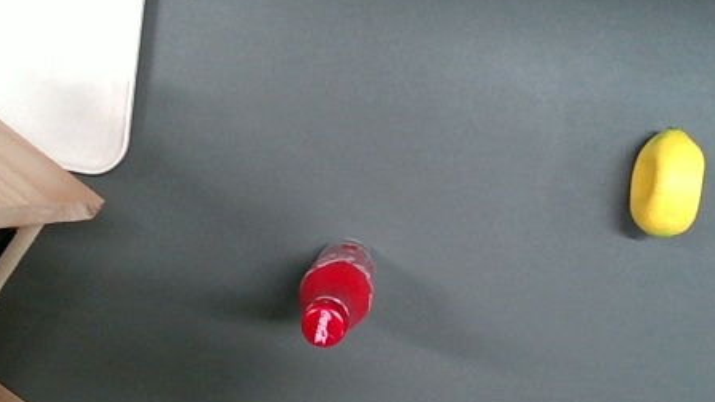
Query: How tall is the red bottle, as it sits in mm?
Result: 192 mm
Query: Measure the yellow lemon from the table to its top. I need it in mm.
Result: 45 mm
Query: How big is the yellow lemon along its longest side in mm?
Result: 85 mm
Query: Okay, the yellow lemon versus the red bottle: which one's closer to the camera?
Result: the red bottle
